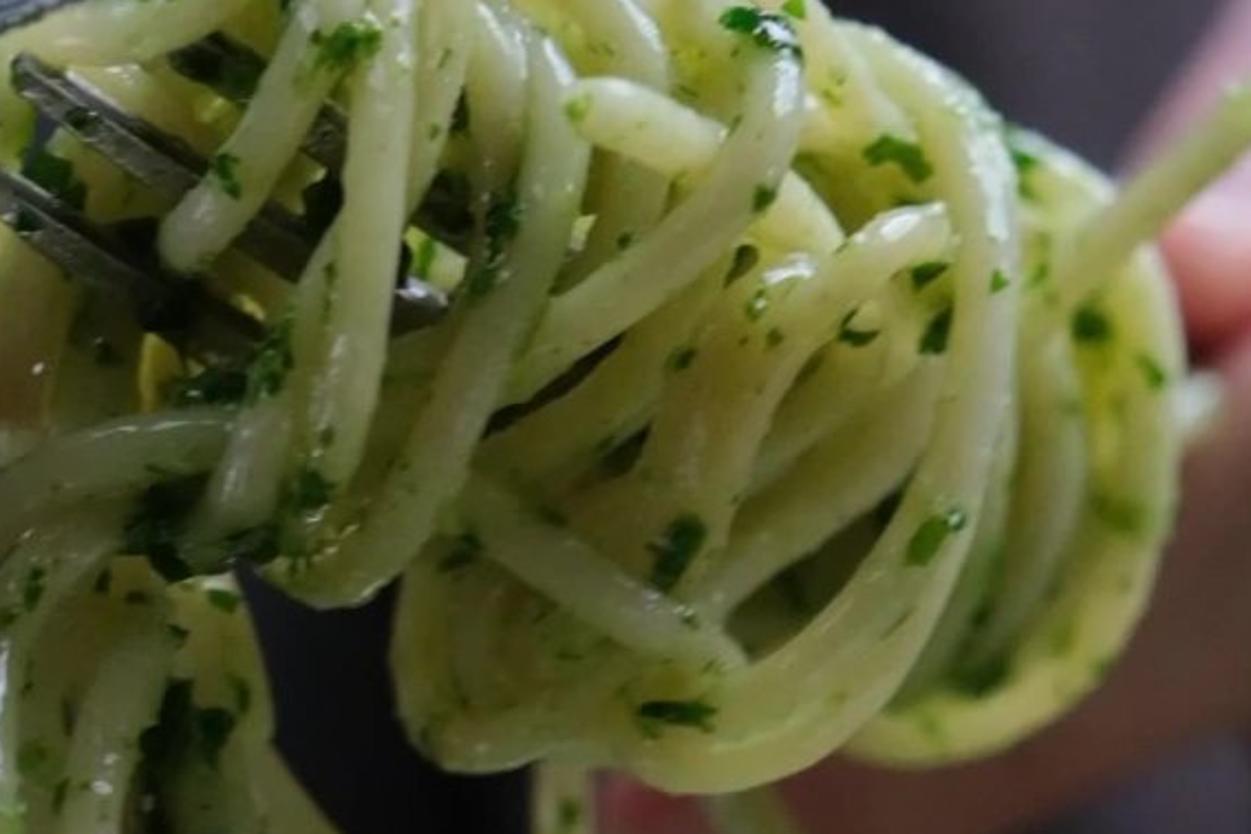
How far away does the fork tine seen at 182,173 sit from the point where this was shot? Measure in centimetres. About 12.6 cm
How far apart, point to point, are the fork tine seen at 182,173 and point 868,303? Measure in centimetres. About 2.7 cm
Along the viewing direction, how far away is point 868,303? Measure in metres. About 0.134 m
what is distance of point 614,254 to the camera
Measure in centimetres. About 12.9 cm
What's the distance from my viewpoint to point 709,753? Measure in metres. About 0.136 m
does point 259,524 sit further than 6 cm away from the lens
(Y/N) Y
